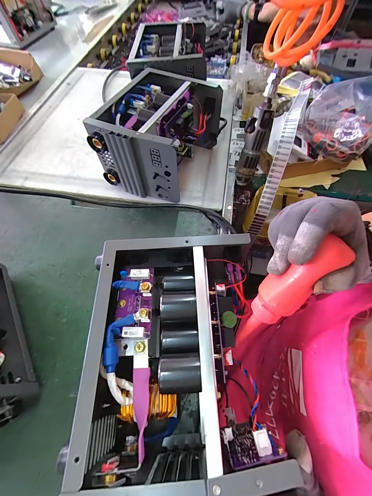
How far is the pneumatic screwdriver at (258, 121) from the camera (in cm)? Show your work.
Opposite edges: (274, 67), (244, 186)
Real span parallel to the image plane ≈ 24.8 cm
Span in pixels = √((274 − 244)² + (186 − 67)²) = 123 px
Focal length ≈ 220 px
Depth = focal length × real span / span in pixels = 220 × 24.8 / 123 = 44.4 cm
